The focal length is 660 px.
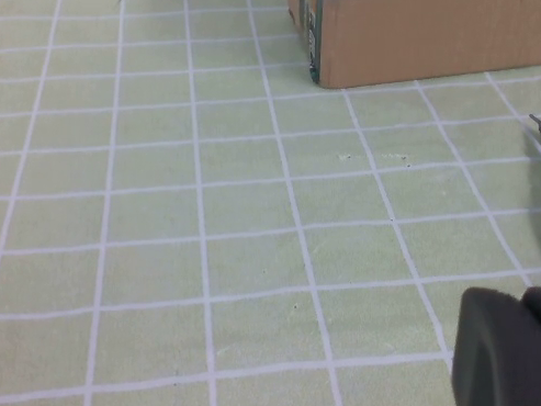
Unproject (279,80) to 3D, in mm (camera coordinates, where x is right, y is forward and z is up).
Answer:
(6, 441, 81)

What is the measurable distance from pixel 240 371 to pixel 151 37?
29.5 cm

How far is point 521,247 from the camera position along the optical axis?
0.326 m

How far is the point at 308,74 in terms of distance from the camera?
446 mm

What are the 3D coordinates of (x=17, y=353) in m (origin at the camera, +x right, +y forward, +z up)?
(-0.107, 0.281, -0.064)

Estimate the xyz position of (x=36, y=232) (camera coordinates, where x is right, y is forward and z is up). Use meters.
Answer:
(-0.118, 0.335, -0.015)

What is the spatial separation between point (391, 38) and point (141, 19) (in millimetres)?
201

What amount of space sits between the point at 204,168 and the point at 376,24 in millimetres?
137

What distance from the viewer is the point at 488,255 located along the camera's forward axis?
0.322m

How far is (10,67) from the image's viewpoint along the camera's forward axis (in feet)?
1.498

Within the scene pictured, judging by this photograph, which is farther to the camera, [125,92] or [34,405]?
[125,92]

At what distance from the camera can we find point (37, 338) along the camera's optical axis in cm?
28.7

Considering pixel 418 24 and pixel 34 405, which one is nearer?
pixel 34 405

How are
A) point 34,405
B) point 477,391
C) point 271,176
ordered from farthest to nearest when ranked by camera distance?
point 271,176 → point 34,405 → point 477,391

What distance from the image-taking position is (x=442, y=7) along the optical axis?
403mm

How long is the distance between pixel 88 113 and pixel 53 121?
21mm

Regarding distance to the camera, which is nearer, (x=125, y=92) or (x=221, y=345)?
(x=221, y=345)

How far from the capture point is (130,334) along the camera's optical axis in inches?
11.34

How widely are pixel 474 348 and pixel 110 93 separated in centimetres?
36.6

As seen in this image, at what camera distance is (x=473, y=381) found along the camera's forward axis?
0.342ft

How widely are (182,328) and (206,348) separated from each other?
0.015 meters

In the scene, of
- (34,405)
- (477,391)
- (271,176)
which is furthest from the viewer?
(271,176)

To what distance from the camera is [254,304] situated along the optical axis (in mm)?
300
